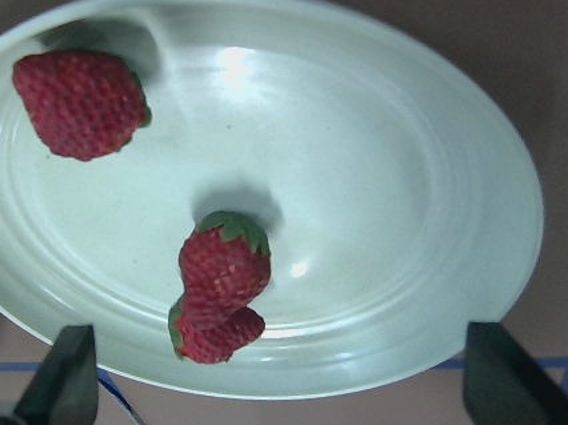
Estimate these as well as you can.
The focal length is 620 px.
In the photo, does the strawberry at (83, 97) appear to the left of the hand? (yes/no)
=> yes
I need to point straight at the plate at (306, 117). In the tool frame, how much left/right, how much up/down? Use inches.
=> right: 0.3 in / up: 2.0 in
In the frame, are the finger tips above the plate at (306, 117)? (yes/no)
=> no
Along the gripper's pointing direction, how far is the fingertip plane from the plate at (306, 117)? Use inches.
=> 1.4 in
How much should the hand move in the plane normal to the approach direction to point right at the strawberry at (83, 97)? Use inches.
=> left: 2.0 in / up: 2.3 in
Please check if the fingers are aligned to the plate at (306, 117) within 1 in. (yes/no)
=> no
